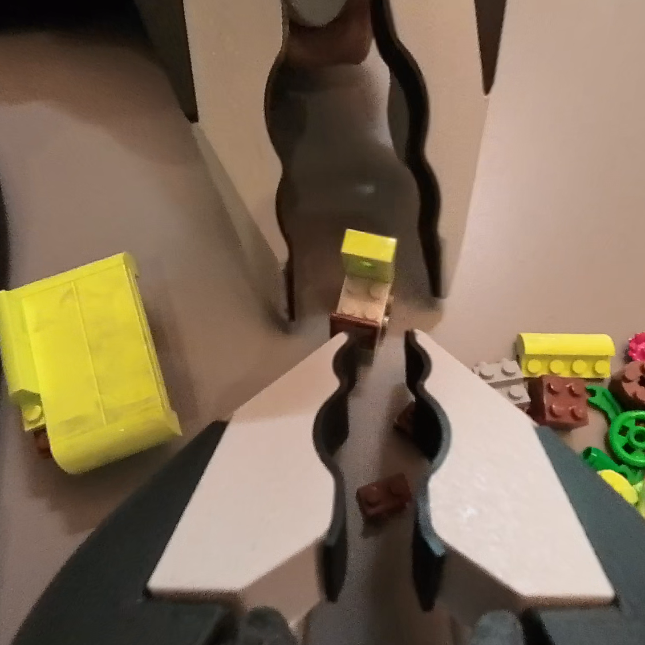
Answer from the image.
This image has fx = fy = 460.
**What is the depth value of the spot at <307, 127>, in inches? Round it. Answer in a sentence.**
The range from the camera to the spot at <307, 127> is 9in.

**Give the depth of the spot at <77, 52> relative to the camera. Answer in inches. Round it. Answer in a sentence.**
The z-distance from the camera to the spot at <77, 52> is 10in.

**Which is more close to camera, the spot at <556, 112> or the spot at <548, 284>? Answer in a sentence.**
The nearer to the camera, of the spot at <556, 112> and the spot at <548, 284>, is the spot at <548, 284>.

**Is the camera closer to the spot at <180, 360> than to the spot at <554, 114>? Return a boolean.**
True

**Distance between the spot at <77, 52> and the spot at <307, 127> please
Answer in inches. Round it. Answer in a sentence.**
As the crow flies, the spot at <77, 52> to the spot at <307, 127> is 5in.

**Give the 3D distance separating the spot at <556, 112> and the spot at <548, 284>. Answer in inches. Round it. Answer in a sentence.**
distance from the spot at <556, 112> to the spot at <548, 284> is roughly 4in

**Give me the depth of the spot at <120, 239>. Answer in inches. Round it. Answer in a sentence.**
In this image, the depth of the spot at <120, 239> is roughly 8in.

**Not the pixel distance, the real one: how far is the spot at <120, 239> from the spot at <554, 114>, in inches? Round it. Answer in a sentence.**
The real-world distance between the spot at <120, 239> and the spot at <554, 114> is approximately 8in.

